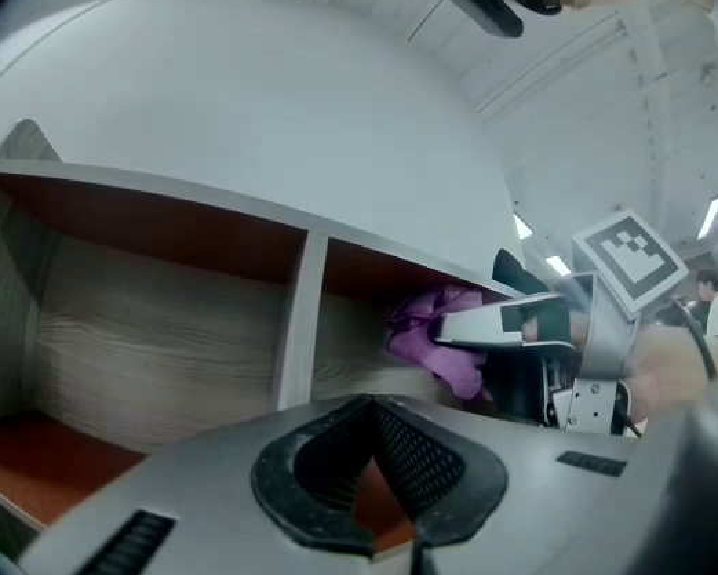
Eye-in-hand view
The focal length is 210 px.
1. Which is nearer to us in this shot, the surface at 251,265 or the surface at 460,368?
the surface at 460,368
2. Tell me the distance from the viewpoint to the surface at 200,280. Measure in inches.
roughly 7.5 inches
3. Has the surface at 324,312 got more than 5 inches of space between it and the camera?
yes
